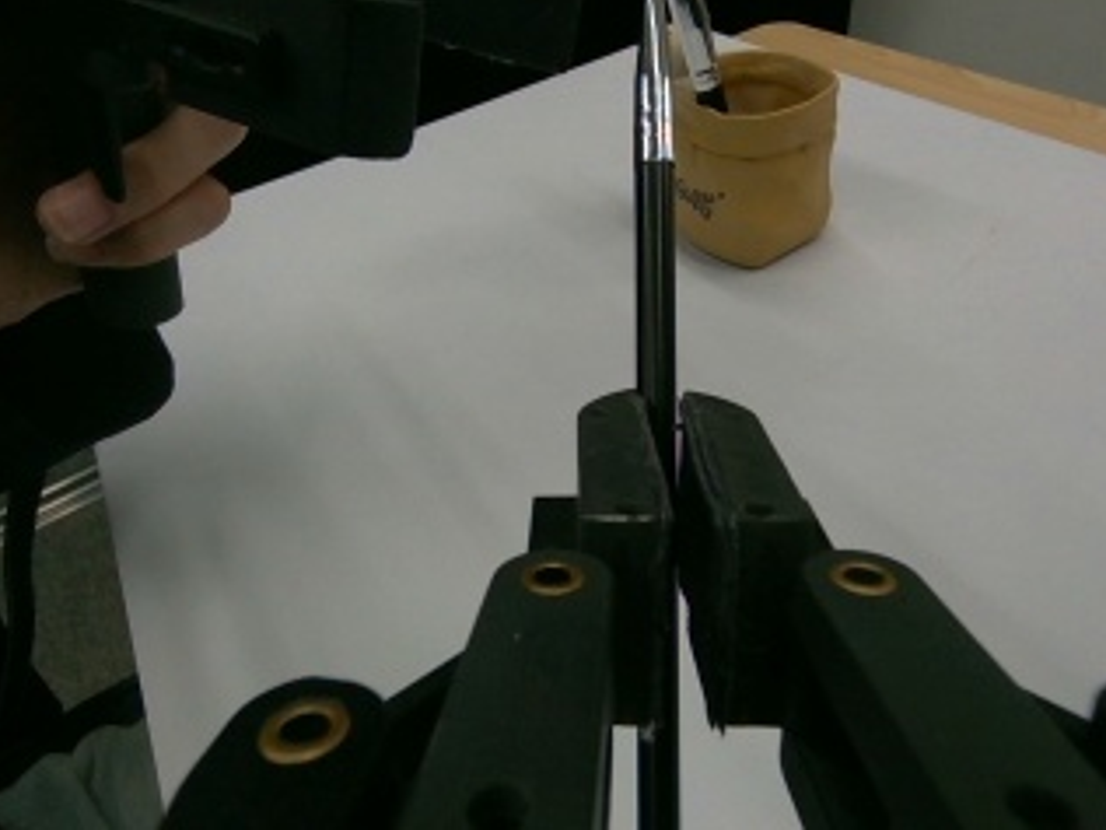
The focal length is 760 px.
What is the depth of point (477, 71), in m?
1.093
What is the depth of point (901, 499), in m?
0.262
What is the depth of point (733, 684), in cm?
7.7
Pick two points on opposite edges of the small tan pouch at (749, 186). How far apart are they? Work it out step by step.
True size ≈ 10.3 cm
Edges: (745, 264), (758, 50)
Size in the image = √((758 - 745)² + (264 - 50)²) = 214 px
